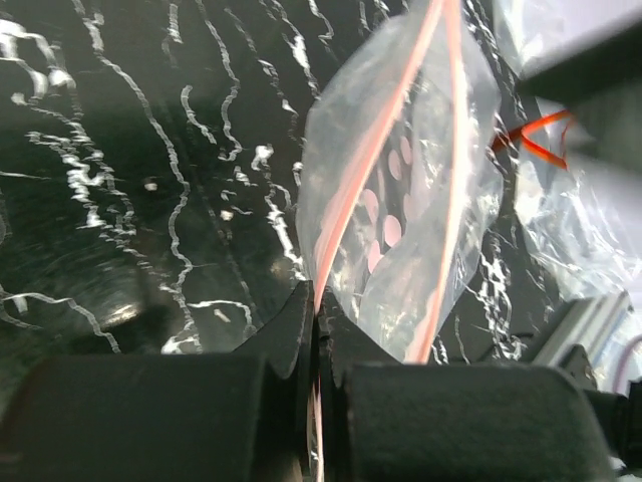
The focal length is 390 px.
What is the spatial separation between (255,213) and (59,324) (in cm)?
13.0

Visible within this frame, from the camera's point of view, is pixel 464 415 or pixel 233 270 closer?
pixel 464 415

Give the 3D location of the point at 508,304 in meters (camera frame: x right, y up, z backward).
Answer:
(0.204, -0.066, -0.428)

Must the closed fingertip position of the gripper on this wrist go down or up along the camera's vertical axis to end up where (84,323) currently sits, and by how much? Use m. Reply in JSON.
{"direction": "down", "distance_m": 0.022}

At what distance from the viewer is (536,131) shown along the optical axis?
1.723 ft

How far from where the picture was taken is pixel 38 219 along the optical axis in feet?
0.65

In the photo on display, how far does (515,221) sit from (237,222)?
35.2 cm

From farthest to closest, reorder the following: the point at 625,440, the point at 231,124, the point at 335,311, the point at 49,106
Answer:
the point at 625,440
the point at 231,124
the point at 49,106
the point at 335,311

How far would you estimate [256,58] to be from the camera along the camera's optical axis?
29.0cm

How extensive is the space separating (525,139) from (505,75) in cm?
10.1

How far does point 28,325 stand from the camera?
189 mm

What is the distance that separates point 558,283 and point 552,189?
12.2cm

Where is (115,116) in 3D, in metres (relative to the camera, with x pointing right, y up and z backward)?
(-0.121, 0.075, -0.227)

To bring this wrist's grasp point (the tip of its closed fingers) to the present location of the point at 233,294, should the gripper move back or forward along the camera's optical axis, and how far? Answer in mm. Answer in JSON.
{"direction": "forward", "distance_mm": 102}

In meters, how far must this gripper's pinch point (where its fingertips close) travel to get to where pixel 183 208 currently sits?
0.13

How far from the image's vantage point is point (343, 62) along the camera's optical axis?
1.126ft

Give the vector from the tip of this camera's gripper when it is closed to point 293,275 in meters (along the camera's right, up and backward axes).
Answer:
(-0.019, -0.003, -0.130)

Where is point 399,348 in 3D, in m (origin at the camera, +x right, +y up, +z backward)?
(0.065, -0.087, -0.328)

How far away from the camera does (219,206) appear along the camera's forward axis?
0.26 meters

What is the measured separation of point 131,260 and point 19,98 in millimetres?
100

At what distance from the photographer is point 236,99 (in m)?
0.28

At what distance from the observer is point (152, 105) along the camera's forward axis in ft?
0.79

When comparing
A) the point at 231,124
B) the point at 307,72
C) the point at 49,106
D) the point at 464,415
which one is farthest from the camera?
the point at 307,72

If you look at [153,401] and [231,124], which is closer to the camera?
[153,401]

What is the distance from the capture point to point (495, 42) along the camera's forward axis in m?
0.51

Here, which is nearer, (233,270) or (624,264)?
(233,270)

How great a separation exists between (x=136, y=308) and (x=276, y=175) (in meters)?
0.13
